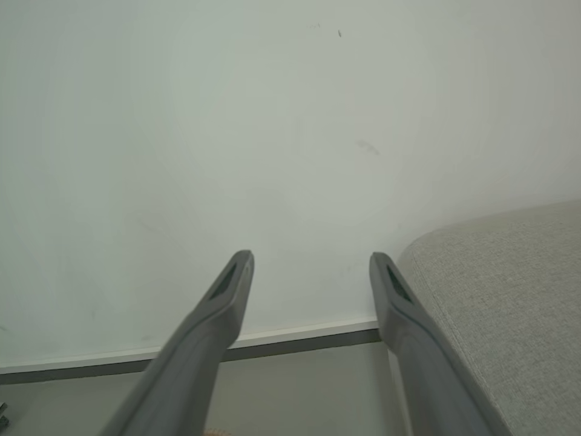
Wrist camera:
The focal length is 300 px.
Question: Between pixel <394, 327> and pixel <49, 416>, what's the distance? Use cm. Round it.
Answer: 94 centimetres or so.

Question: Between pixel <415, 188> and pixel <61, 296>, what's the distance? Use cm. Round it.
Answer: 77 centimetres or so.

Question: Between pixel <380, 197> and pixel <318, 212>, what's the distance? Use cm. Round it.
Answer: 12 centimetres or so.

